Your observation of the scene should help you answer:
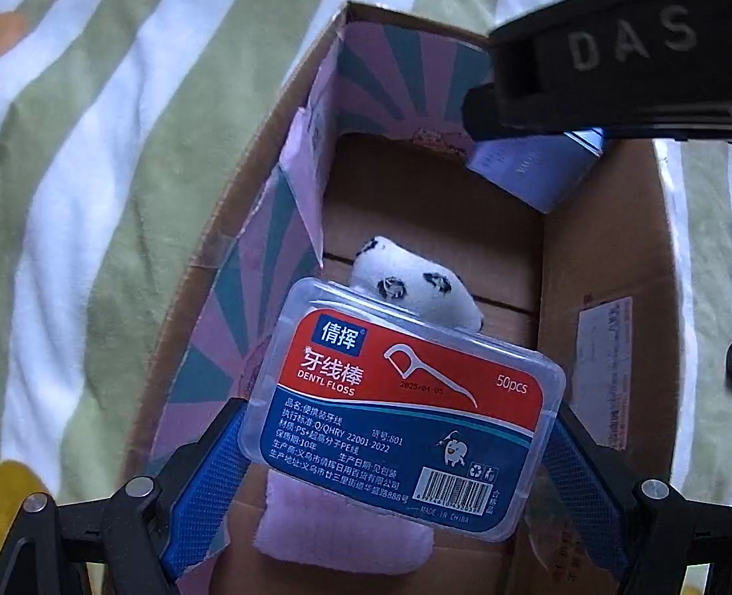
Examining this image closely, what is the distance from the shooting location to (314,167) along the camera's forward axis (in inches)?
6.87

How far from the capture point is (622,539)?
57 millimetres

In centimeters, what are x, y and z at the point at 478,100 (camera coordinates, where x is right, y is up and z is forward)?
(3.6, 6.5, 11.9)

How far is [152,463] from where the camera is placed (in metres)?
0.100

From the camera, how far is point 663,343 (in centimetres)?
12.6

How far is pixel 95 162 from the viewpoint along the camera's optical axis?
0.211 meters

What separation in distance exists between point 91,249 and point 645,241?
290 millimetres

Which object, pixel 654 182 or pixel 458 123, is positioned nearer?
pixel 654 182

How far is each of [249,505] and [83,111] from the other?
27.2cm

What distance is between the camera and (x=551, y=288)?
0.206 metres

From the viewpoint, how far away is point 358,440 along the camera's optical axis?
89mm

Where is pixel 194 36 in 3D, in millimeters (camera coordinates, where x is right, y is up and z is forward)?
(-132, 194, 241)

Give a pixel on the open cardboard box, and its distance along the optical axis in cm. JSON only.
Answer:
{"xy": [598, 316], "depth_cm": 16.4}

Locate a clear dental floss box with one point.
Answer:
[409, 409]

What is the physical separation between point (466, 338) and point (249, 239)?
0.256ft

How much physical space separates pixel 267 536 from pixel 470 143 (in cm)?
23.1

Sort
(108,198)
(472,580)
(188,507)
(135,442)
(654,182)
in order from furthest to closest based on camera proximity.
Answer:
(108,198), (472,580), (654,182), (135,442), (188,507)

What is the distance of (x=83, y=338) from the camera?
194 mm

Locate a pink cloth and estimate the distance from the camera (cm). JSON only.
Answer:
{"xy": [343, 538], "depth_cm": 14.7}

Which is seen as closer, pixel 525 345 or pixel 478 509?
pixel 478 509
